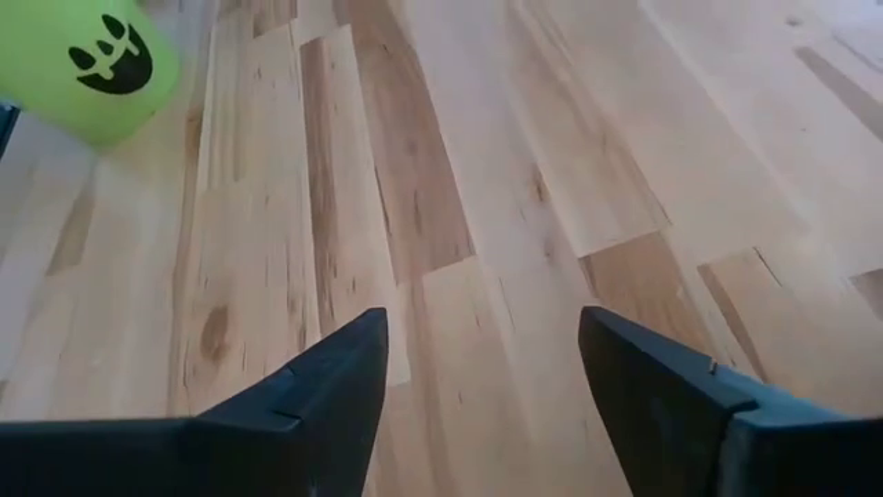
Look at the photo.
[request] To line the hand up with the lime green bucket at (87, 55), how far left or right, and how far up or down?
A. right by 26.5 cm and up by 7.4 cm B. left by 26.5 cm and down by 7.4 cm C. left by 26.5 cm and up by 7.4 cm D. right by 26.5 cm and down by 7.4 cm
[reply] C.
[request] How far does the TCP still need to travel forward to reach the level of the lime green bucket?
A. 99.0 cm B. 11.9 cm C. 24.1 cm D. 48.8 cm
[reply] C.
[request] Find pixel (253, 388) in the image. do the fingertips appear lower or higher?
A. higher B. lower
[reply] A.
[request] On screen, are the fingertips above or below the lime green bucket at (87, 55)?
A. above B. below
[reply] B.
